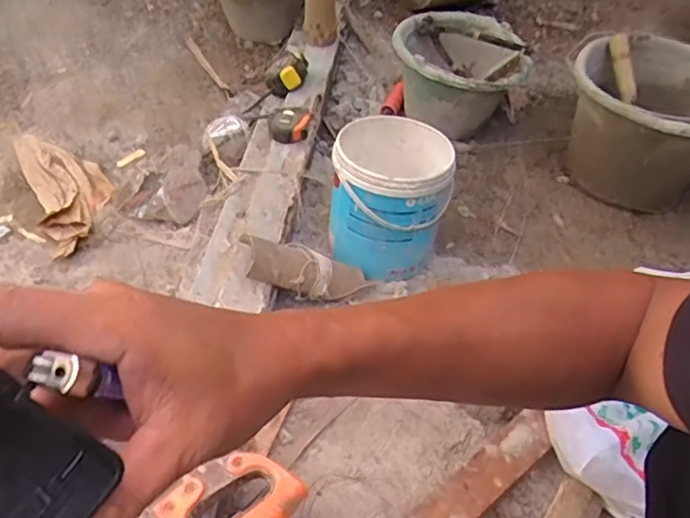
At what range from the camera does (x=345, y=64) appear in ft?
4.19

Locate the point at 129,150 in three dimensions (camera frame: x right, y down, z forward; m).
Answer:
(-0.395, -0.199, 1.117)

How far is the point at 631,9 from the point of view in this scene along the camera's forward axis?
1.41m

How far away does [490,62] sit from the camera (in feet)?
3.79

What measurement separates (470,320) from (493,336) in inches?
0.59

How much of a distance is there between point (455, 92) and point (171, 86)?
1.959ft

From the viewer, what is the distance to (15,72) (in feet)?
4.26

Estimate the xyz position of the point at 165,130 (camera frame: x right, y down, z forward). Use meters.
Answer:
(-0.342, -0.245, 1.161)

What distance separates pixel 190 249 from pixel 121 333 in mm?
735

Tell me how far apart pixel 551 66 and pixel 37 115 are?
1042 millimetres

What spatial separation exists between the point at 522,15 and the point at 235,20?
2.215 feet

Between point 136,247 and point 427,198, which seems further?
point 136,247

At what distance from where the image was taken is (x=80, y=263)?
0.93 meters

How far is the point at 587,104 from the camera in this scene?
948 millimetres

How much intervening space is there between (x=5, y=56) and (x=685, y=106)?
137.8 centimetres

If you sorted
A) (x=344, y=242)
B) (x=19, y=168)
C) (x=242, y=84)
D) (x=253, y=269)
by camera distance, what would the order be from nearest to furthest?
(x=253, y=269) → (x=344, y=242) → (x=19, y=168) → (x=242, y=84)

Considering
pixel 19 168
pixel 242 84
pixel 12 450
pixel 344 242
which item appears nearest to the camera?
pixel 12 450

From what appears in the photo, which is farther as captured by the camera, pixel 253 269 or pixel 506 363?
pixel 253 269

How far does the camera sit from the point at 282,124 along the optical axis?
101.5 cm

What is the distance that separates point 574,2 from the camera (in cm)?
168.8

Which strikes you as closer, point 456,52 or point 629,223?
point 629,223

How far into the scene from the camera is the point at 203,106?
121.0 centimetres

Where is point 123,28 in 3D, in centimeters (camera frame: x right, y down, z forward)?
(-52.2, -54.2, 143.7)
